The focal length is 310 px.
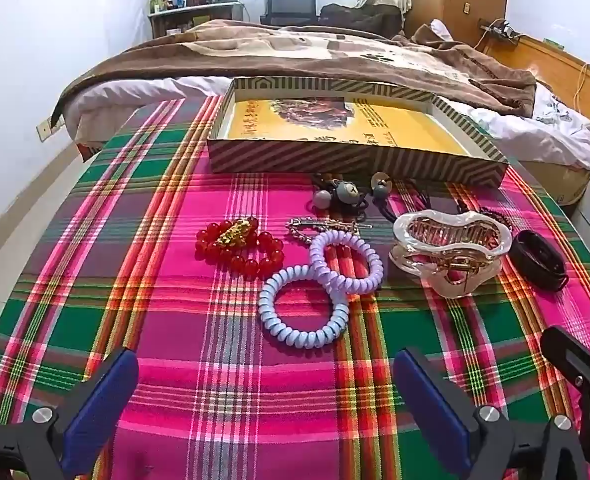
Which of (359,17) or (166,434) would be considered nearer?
(166,434)

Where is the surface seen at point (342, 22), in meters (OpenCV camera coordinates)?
(0.419, -1.749, 2.000)

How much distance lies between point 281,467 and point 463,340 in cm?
13.1

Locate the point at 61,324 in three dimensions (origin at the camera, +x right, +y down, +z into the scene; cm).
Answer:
(-15.2, 5.4, 15.2)

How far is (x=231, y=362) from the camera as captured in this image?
0.150 m

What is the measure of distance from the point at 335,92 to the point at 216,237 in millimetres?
347

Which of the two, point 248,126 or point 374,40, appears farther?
point 374,40

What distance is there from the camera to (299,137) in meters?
0.331

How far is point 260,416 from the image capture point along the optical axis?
0.130m

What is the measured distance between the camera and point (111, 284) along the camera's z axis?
180mm

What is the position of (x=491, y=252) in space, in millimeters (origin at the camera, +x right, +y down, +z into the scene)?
(127, 6, 168)

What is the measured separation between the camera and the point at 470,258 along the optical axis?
17.2 cm

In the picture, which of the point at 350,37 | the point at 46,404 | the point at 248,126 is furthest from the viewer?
the point at 350,37

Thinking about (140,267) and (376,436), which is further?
(140,267)

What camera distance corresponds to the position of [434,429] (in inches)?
2.86

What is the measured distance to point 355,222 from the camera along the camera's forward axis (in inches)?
9.36

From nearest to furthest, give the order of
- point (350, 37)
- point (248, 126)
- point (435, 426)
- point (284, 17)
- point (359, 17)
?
1. point (435, 426)
2. point (248, 126)
3. point (350, 37)
4. point (359, 17)
5. point (284, 17)

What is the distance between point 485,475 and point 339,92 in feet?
1.608

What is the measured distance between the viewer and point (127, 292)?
177 mm

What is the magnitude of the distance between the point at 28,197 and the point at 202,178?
1.385 meters

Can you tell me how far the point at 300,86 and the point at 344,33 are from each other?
173.6cm

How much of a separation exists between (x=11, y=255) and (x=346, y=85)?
4.321ft

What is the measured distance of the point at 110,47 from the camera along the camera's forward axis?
147.6cm
